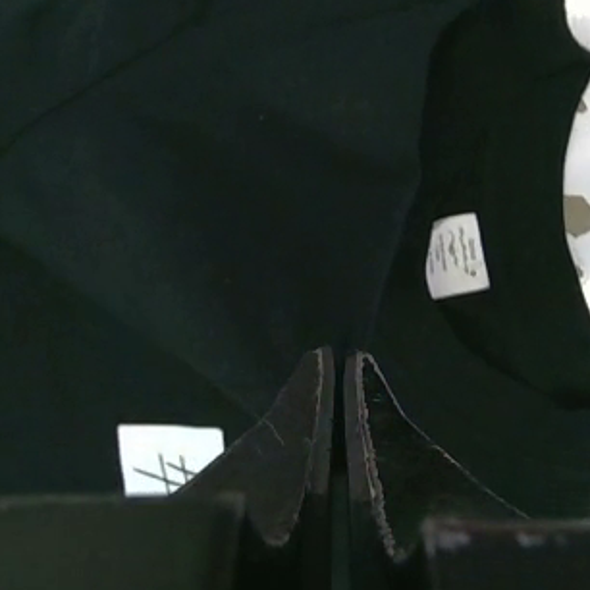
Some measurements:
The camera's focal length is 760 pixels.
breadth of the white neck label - 2.2 cm
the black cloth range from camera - 30.3 cm
